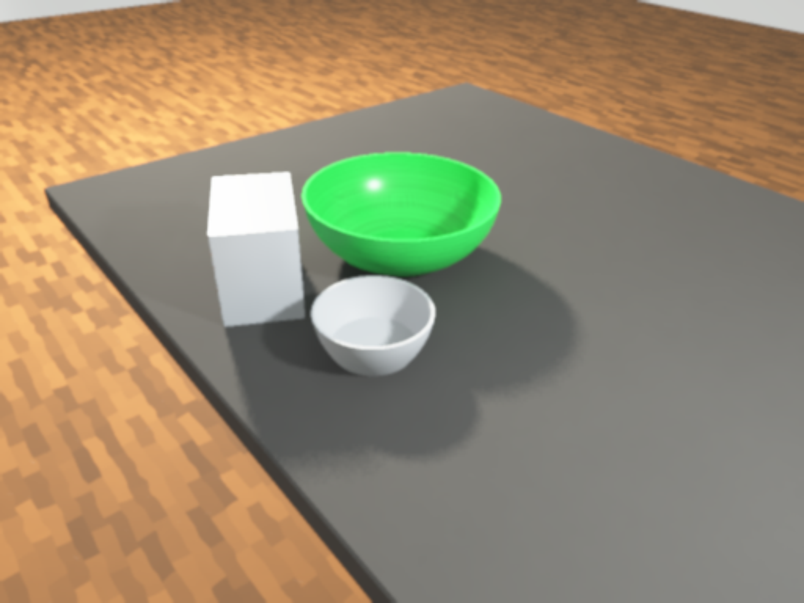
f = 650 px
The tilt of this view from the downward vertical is 55 deg.
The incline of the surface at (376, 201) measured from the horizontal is 47 deg.
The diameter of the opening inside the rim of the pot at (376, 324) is 9.6 cm.
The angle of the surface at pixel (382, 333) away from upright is 90 deg.
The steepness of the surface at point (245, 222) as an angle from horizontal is 0 deg.
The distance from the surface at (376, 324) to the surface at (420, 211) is 20.2 cm.
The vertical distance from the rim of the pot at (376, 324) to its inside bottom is 3.5 cm.
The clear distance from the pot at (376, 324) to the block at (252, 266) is 2.6 cm.
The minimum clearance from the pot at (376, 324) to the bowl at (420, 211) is 2.0 cm.
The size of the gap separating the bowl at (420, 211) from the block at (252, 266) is 1.0 cm.
